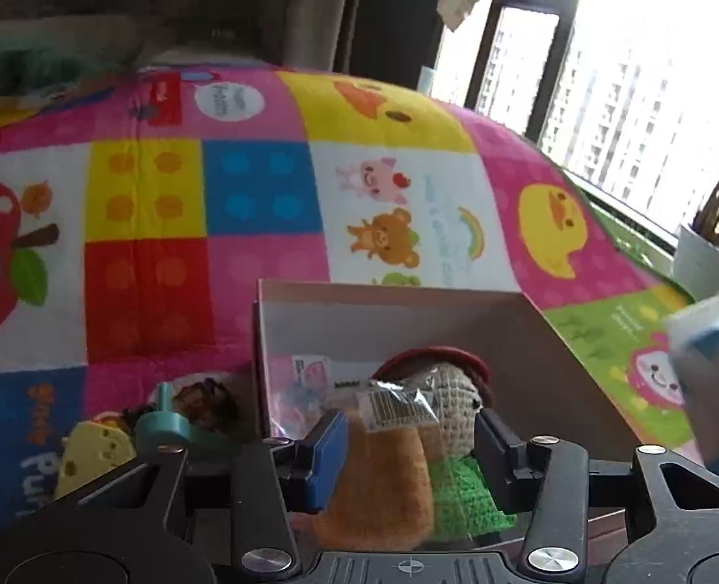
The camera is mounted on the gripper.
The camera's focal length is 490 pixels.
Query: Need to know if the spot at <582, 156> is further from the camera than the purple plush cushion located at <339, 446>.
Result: Not in this picture
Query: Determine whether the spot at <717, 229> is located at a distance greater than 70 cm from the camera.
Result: Yes
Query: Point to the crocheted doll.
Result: <453, 393>
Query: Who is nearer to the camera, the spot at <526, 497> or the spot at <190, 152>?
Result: spot at <526, 497>
